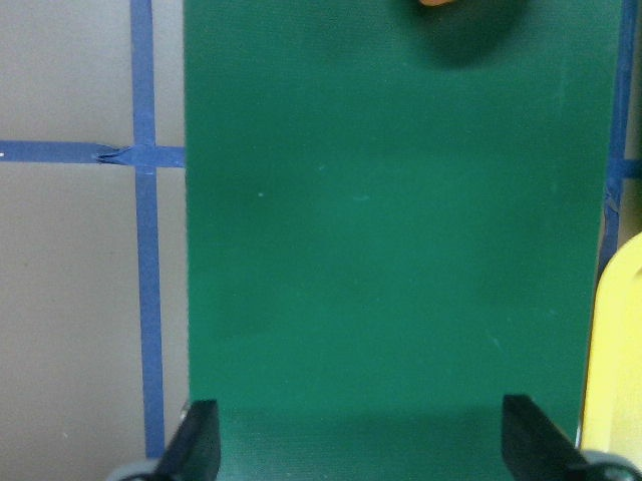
How far back from the lens is the surface at column 287, row 466? Give it in cm. 17.7 cm.
Where along the depth axis is the surface at column 522, row 380, counting from the camera? Give it in cm. 17.7 cm.
Estimate the camera's range to the surface at column 350, row 158. Give it in cm. 16.3 cm.
what depth is the surface at column 541, row 138 at
Give it in cm. 16.5 cm.
Give me the range from the camera to the surface at column 196, row 29. Give it in cm. 15.3 cm.
